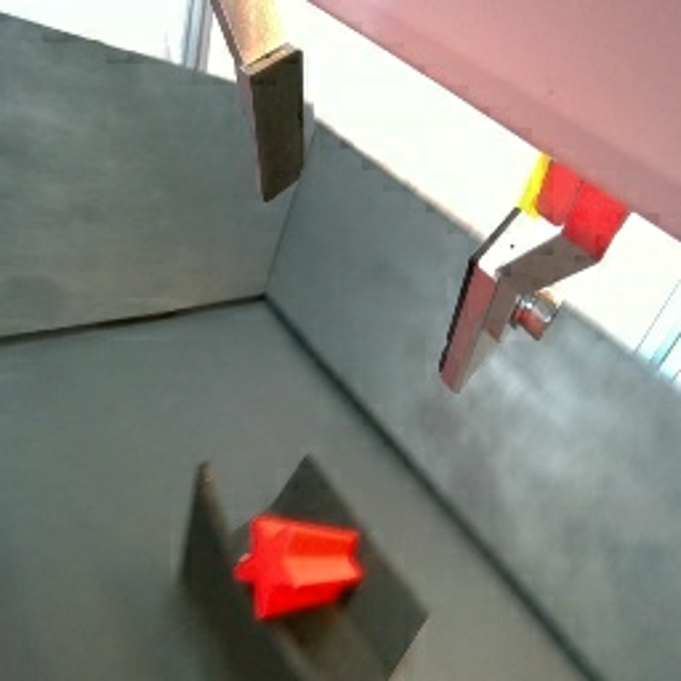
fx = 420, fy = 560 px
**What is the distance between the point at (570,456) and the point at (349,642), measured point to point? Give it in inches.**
9.5 inches

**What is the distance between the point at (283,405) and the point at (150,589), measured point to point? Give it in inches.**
7.2 inches

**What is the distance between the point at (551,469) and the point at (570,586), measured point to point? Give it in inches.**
2.9 inches

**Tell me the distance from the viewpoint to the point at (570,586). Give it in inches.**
13.4 inches

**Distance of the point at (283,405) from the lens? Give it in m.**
0.409 meters

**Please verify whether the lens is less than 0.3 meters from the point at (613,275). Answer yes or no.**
no

